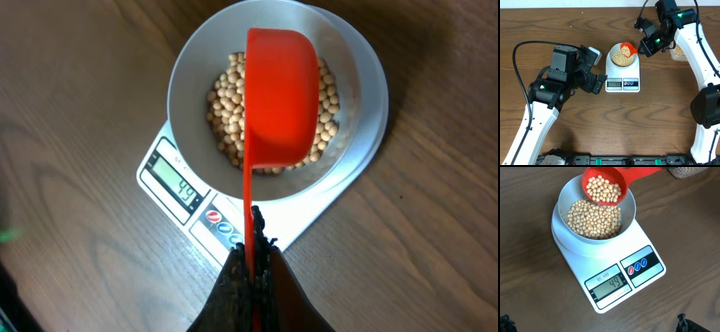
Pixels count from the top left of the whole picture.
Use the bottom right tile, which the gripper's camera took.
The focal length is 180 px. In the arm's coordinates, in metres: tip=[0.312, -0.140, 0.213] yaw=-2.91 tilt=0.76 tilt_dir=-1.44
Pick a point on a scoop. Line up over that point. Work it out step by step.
Scoop: pixel (605, 187)
Where the gripper would land: (583, 323)
Error right in the picture ≈ 0.022 m
Error up in the picture ≈ 0.183 m
Picture right, in the arm's axes = (cos(yaw), sin(yaw)) = (cos(-2.91), sin(-2.91)) = (-0.973, -0.230)
Picture up, in the arm's axes = (-sin(yaw), cos(yaw)) = (0.230, -0.973)
Move = error right × picture right + error up × picture up = 0.022 × (-0.973, -0.230) + 0.183 × (0.230, -0.973) = (0.021, -0.183) m
Goal = tip + move = (0.312, -0.140) + (0.021, -0.183) = (0.333, -0.323) m
Distance to move = √(0.021² + (-0.183)²) = 0.184 m
Already lined up (within 0.02 m)? 0.184 ≥ 0.02, so no
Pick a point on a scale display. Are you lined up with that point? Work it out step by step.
Scale display: pixel (608, 286)
Where the gripper would land: (583, 323)
Error right in the picture ≈ 0.039 m
Error up in the picture ≈ 0.062 m
Picture right, in the arm's axes = (cos(yaw), sin(yaw)) = (cos(-2.91), sin(-2.91)) = (-0.973, -0.230)
Picture up, in the arm's axes = (-sin(yaw), cos(yaw)) = (0.230, -0.973)
Move = error right × picture right + error up × picture up = 0.039 × (-0.973, -0.230) + 0.062 × (0.230, -0.973) = (-0.024, -0.069) m
Goal = tip + move = (0.312, -0.140) + (-0.024, -0.069) = (0.288, -0.209) m
Distance to move = √((-0.024)² + (-0.069)²) = 0.073 m
Lined up (within 0.02 m)? 0.073 ≥ 0.02, so no
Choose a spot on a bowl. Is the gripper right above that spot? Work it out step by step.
Bowl: pixel (563, 204)
Where the gripper would land: (583, 323)
Error right in the picture ≈ -0.040 m
Error up in the picture ≈ 0.180 m
Picture right, in the arm's axes = (cos(yaw), sin(yaw)) = (cos(-2.91), sin(-2.91)) = (-0.973, -0.230)
Picture up, in the arm's axes = (-sin(yaw), cos(yaw)) = (0.230, -0.973)
Move = error right × picture right + error up × picture up = -0.040 × (-0.973, -0.230) + 0.180 × (0.230, -0.973) = (0.080, -0.166) m
Goal = tip + move = (0.312, -0.140) + (0.080, -0.166) = (0.392, -0.306) m
Distance to move = √(0.080² + (-0.166)²) = 0.184 m
Lined up (within 0.02 m)? 0.184 ≥ 0.02, so no
